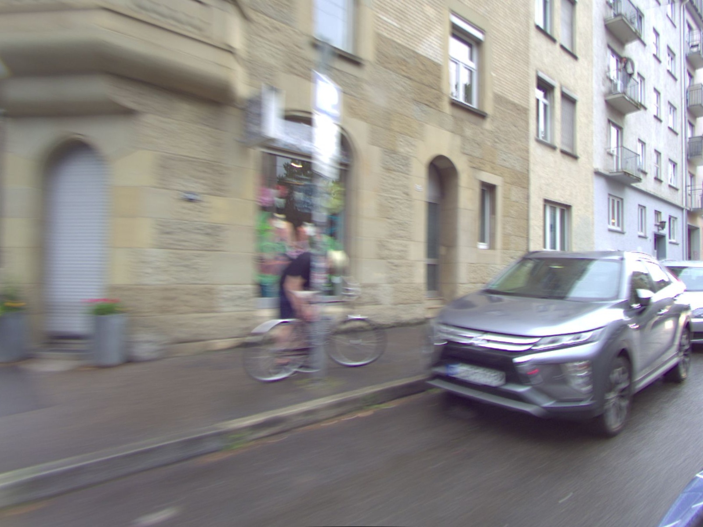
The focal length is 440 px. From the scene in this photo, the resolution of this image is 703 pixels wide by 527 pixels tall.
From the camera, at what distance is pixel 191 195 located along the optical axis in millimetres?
6054

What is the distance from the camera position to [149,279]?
570 centimetres

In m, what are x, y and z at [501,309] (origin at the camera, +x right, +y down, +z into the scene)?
(1.41, 0.42, 4.04)

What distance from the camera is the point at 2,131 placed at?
590 centimetres

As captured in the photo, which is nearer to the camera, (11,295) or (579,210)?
(11,295)

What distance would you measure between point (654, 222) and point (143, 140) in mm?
20805

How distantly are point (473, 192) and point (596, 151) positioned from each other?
768 cm

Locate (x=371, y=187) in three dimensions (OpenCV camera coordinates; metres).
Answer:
(0.38, -1.38, 8.21)

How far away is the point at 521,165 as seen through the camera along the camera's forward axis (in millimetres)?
11675

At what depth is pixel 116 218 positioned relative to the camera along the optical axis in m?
5.71

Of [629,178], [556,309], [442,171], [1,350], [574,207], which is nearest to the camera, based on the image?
[556,309]

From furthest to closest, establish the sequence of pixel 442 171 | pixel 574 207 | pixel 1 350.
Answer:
1. pixel 574 207
2. pixel 442 171
3. pixel 1 350

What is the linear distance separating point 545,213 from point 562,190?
4.19ft

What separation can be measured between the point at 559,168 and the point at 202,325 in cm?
1162

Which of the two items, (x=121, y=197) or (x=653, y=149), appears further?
(x=653, y=149)

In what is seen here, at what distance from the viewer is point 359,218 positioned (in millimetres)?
8024

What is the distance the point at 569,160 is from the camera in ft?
44.6

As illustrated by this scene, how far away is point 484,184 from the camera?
1102cm

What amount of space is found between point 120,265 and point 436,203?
7.09m

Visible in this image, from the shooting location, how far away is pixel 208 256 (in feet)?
20.4

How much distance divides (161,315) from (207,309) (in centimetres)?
62

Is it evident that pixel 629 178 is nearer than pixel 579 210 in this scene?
No

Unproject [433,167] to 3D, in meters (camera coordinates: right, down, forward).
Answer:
(1.93, -2.18, 10.21)
